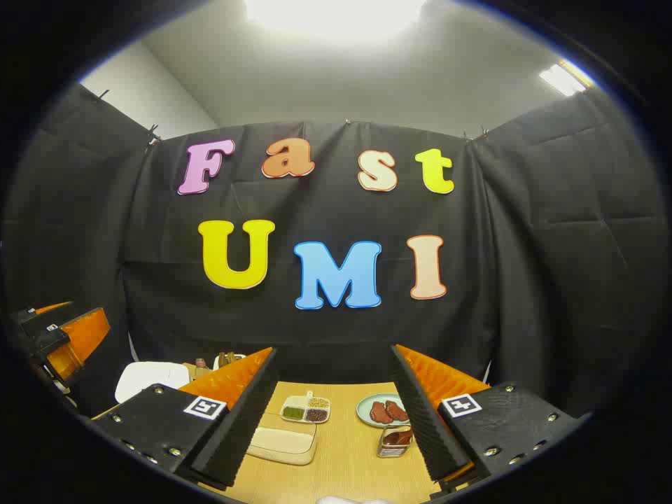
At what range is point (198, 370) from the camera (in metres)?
0.508

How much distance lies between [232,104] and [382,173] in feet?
7.618

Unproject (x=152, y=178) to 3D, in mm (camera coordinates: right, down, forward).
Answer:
(-899, -423, 777)

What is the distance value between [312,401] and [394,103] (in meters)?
2.918

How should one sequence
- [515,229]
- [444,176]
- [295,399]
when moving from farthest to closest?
[444,176] > [515,229] > [295,399]

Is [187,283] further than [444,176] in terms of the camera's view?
No

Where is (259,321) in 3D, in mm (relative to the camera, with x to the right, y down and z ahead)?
(-305, 313, 820)

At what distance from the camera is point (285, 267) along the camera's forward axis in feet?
2.816

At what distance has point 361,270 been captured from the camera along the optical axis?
2.926 ft

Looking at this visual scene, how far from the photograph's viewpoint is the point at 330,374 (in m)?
0.826

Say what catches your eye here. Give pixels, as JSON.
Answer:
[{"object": "light wooden tabletop", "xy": [346, 447]}]

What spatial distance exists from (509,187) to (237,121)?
291.9 cm

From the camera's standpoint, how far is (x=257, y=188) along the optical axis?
87.2cm

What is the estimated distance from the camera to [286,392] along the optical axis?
0.666 meters

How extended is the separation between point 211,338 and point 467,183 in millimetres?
1472

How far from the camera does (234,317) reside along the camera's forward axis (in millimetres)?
806

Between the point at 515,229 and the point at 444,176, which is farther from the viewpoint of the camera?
the point at 444,176

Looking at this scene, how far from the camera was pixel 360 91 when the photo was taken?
1.835 metres
